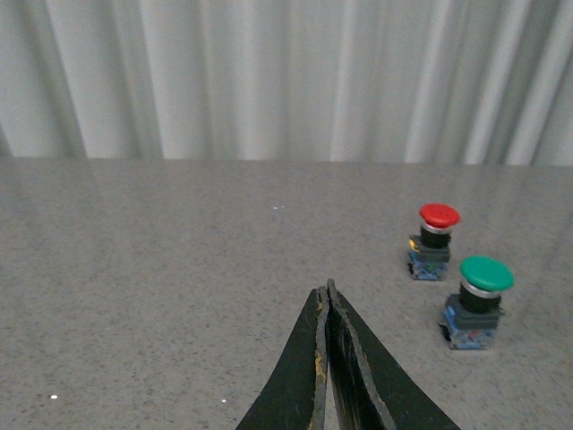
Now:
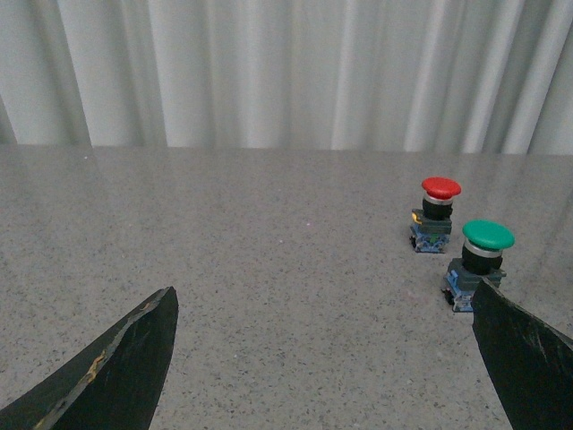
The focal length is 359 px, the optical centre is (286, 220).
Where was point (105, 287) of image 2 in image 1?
[94, 320]
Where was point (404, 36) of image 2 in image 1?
[404, 46]
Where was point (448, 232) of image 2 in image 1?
[447, 260]
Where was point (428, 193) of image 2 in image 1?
[426, 222]
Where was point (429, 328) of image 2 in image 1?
[424, 368]
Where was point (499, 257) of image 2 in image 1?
[497, 298]
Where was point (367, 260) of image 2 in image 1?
[363, 289]
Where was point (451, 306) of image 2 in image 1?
[448, 343]
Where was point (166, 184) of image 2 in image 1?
[161, 201]
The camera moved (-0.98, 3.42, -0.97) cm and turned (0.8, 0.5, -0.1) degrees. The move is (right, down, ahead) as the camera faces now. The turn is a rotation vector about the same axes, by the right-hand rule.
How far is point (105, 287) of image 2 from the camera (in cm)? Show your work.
Same point in image 1: (94, 320)
Lens distortion: small
Without the rotation = (94, 320) rotated by (-0.8, -0.5, 0.1) degrees = (89, 326)
Disparity in y = 326 − 287 = 39 px
Pixels from centre = 326 − 220 = 106 px
Depth = (focal length × move down − pixels from centre × move ahead) / disparity = (359 × 3.42 − 106 × (-0.97)) / 39 = (1227.78 − (-102.82)) / 39 = 1330.6 / 39 = 34.1 cm
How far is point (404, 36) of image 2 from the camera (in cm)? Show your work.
Same point in image 1: (404, 46)
Lens distortion: small
Without the rotation = (404, 46) rotated by (-0.8, -0.5, 0.1) degrees = (400, 53)
Disparity in y = 53 − 36 = 17 px
Pixels from centre = 53 − 220 = -167 px
Depth = (focal length × move down − pixels from centre × move ahead) / disparity = (359 × 3.42 − (-167) × (-0.97)) / 17 = (1227.78 − 161.99) / 17 = 1065.79 / 17 = 62.7 cm
